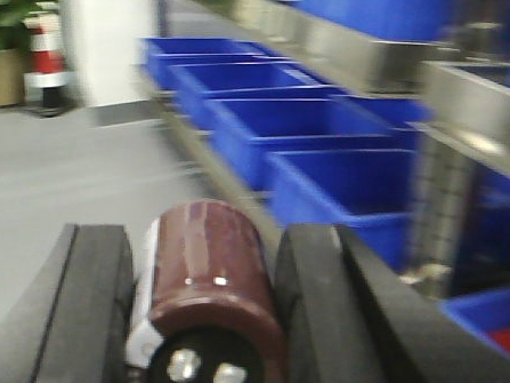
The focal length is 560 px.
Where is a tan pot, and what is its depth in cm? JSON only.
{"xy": [5, 79], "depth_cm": 267.6}
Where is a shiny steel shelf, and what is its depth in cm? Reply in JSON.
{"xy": [341, 45], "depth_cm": 99.7}
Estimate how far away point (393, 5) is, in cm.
94.0
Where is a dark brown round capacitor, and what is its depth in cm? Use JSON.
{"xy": [210, 285], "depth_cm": 10.1}
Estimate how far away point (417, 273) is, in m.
1.053
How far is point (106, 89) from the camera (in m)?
2.482
